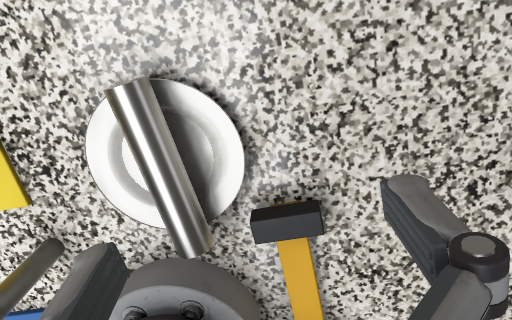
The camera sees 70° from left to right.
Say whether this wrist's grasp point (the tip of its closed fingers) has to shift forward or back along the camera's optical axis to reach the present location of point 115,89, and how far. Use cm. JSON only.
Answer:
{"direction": "forward", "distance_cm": 14.7}

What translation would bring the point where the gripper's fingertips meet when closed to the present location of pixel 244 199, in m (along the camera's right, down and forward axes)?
(-0.009, 0.016, 0.236)

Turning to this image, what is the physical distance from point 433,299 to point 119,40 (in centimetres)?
31.3

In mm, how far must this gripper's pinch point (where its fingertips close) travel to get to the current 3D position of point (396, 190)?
50

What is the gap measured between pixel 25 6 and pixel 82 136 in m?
0.118

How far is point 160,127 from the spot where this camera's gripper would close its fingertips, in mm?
189

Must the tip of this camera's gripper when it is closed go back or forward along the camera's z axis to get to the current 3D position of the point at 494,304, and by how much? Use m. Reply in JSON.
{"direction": "back", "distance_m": 0.045}

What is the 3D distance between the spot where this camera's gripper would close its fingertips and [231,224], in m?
0.253

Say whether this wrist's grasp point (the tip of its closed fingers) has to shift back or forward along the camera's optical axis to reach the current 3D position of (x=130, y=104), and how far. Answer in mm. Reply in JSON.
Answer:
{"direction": "forward", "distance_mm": 151}

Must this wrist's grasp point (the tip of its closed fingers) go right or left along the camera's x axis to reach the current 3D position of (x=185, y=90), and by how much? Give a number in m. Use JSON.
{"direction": "left", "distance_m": 0.057}

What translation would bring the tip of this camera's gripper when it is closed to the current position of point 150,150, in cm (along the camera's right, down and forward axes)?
(-8.2, -3.1, 16.4)

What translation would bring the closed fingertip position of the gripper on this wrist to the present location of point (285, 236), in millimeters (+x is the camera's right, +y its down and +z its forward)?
(30, 47, 210)

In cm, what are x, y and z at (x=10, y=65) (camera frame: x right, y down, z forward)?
(-22.1, -8.5, 32.9)

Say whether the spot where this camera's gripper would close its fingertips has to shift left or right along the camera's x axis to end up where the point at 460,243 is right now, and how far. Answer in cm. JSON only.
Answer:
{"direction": "right", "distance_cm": 5.0}

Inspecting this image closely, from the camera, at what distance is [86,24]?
0.310m

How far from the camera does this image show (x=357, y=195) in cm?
35.3

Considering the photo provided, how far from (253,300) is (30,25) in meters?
0.344

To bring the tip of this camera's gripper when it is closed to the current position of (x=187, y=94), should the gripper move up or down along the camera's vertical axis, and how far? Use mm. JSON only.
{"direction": "up", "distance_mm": 80}

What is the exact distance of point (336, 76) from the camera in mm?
312

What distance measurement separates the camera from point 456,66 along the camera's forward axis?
0.301 metres
